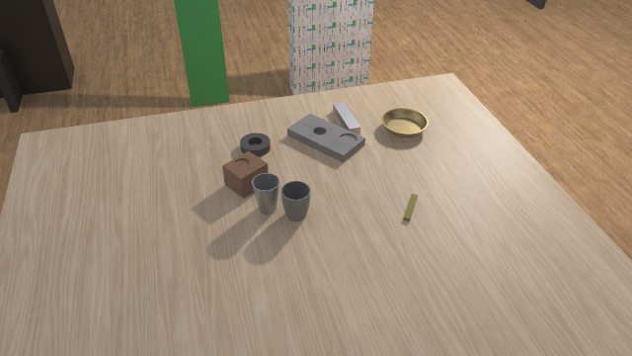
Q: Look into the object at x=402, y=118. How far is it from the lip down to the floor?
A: 1.9 centimeters
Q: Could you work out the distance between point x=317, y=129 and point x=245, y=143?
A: 17.6 centimeters
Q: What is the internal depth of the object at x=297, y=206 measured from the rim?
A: 5.9 centimeters
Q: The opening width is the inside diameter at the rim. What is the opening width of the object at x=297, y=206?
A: 5.2 centimeters
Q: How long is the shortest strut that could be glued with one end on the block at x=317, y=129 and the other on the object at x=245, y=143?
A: 5.2 centimeters
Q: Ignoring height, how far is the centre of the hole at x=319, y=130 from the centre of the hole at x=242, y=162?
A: 22.8 centimeters
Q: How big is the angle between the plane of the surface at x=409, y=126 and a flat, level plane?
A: 0°
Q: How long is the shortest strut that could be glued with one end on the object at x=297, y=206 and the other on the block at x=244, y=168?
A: 8.4 centimeters
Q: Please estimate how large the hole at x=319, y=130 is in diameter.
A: 3.1 centimeters
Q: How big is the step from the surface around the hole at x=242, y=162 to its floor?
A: 0.4 centimeters
